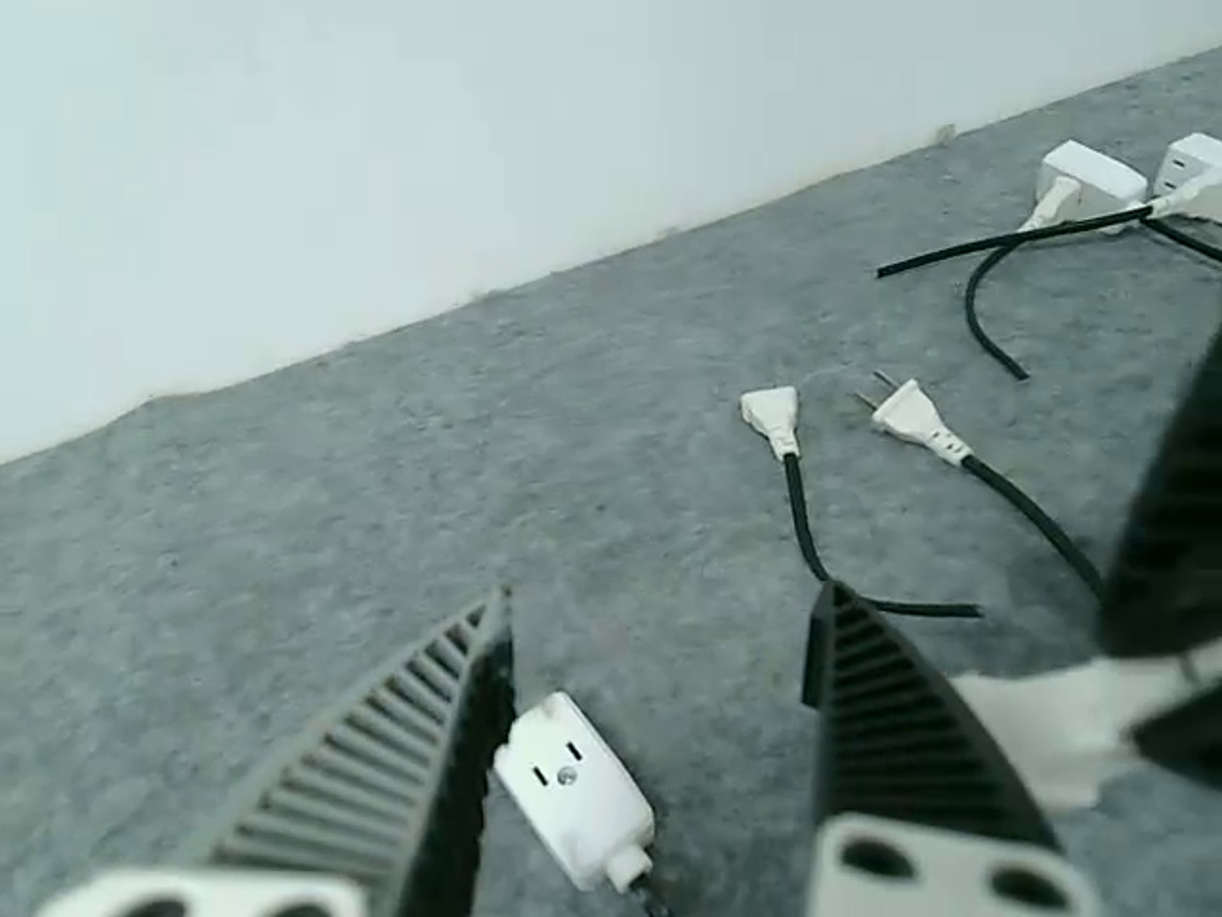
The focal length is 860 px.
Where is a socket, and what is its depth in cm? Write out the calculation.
Position in the image: (575, 788)
Edges: (535, 830), (624, 768)
Span in pixels = sqrt((624 - 535)^2 + (830 - 768)^2) = 108 px
Physical span ≈ 3.0 cm
Depth = focal length * physical span / span in pixels = 860 * 3.0 / 108 = 23.9 cm
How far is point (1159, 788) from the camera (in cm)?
23.2
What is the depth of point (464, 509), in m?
0.36
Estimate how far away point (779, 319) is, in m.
0.43
